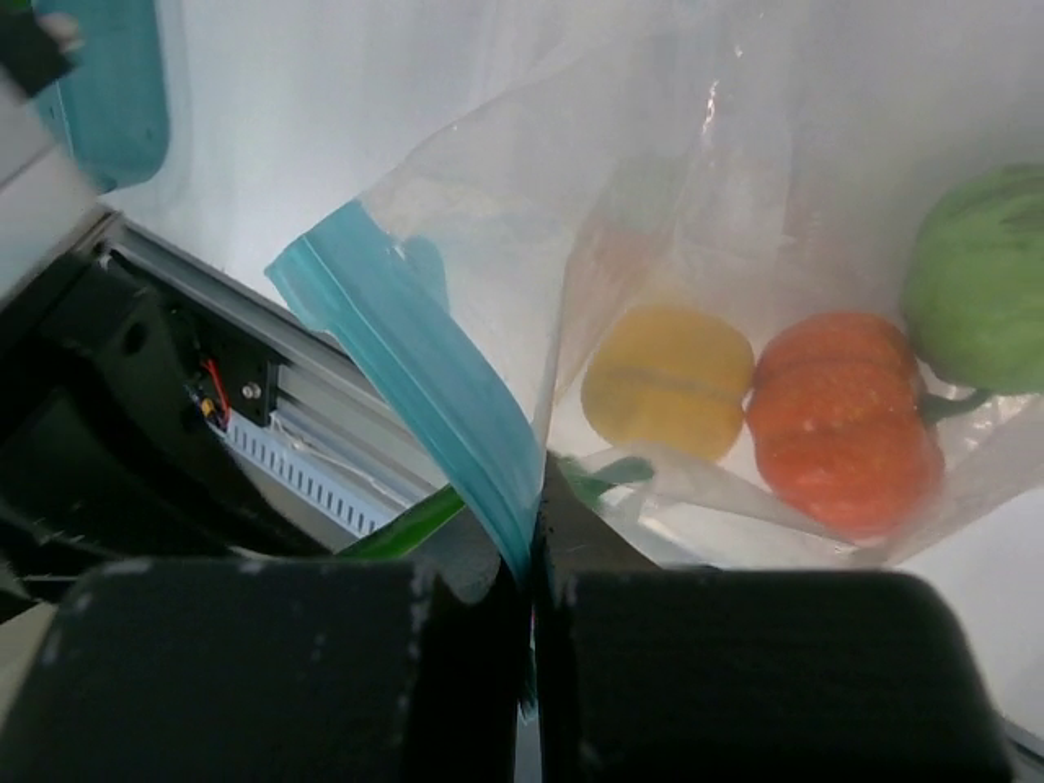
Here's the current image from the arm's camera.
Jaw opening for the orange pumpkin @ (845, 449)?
2.5 inches

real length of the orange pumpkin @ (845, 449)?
3.8 inches

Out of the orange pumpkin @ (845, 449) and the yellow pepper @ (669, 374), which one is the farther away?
The yellow pepper

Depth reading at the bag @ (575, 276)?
13.6 inches

